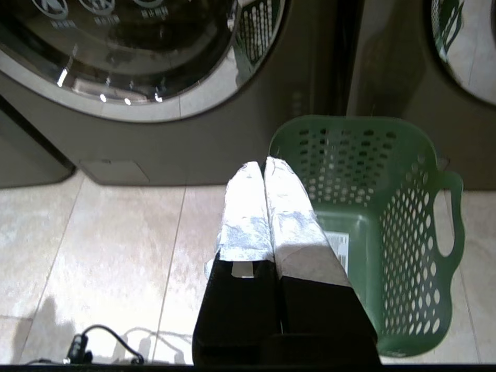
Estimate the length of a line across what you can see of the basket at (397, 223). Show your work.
Actual size ≈ 35.7 cm
Edges: (338, 116), (450, 320)
Size in the image = √((450 − 338)² + (320 − 116)²) = 233 px
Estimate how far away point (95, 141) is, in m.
0.778
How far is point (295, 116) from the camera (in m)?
0.693
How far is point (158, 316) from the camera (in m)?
0.788
